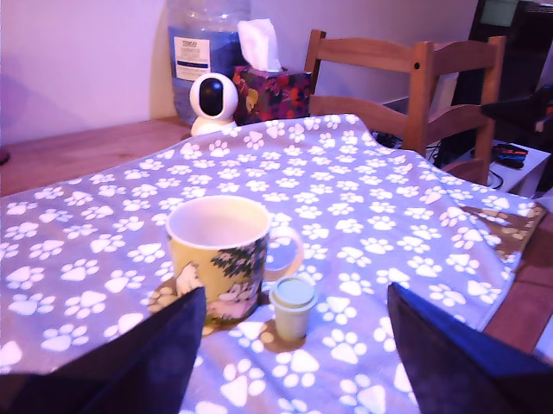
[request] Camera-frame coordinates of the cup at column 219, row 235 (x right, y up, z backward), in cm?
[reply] -5.4, -2.2, -35.4
